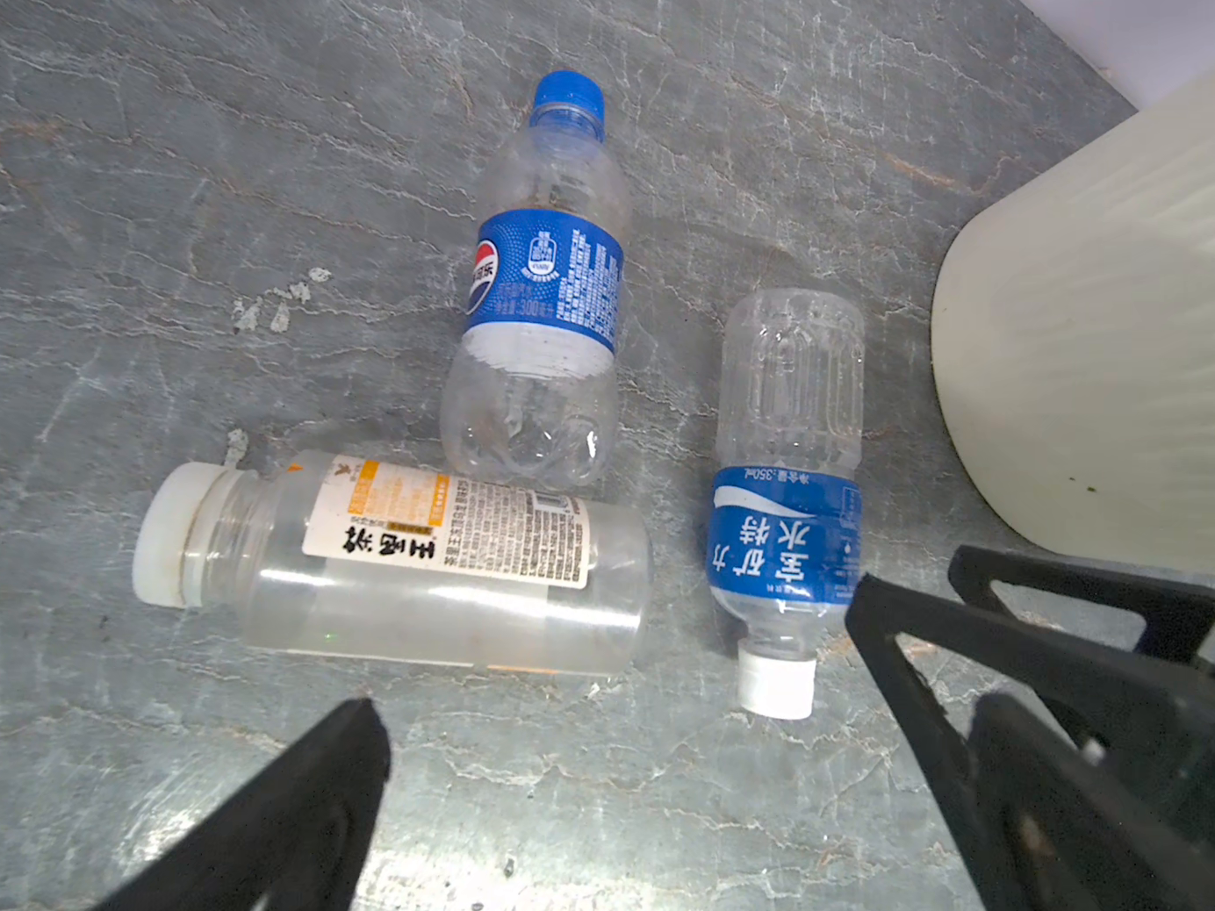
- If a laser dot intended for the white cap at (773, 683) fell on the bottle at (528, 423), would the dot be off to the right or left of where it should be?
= left
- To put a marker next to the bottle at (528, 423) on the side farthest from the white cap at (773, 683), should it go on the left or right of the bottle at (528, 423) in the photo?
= left
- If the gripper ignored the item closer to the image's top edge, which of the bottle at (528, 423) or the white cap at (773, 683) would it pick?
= the white cap
